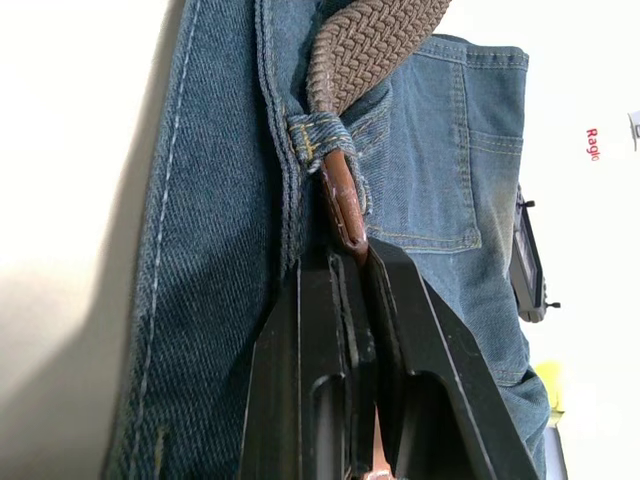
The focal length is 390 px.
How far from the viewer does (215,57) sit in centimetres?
9.0

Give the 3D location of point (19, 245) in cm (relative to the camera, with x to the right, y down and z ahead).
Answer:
(-5.3, 0.2, 6.8)

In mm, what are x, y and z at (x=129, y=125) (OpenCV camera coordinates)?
(-41, -23, 84)

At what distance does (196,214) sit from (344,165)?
3.3 cm

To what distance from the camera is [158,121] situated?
3.45 inches

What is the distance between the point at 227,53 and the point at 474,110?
0.216 meters

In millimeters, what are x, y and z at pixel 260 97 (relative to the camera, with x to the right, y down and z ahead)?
(-15, -33, 96)

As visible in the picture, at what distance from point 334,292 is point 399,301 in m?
0.011

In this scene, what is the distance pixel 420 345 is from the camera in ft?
0.194

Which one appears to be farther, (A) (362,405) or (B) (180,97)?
(B) (180,97)

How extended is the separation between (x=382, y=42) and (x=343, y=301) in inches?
3.25

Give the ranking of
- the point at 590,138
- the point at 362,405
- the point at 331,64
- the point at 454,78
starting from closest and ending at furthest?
the point at 362,405 → the point at 331,64 → the point at 454,78 → the point at 590,138

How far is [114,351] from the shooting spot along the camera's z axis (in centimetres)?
7.3

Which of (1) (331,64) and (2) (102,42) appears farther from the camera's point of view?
(1) (331,64)

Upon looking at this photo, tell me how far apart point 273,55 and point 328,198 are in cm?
4.0

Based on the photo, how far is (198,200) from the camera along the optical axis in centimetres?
8.3

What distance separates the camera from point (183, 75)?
0.283 ft

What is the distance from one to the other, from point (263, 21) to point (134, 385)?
86 mm

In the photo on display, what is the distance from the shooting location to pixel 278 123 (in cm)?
9.3

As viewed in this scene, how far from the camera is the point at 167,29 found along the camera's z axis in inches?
3.70

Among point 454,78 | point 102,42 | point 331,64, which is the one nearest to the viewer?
point 102,42

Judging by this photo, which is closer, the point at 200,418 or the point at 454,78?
the point at 200,418

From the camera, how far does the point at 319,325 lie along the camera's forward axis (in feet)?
0.202
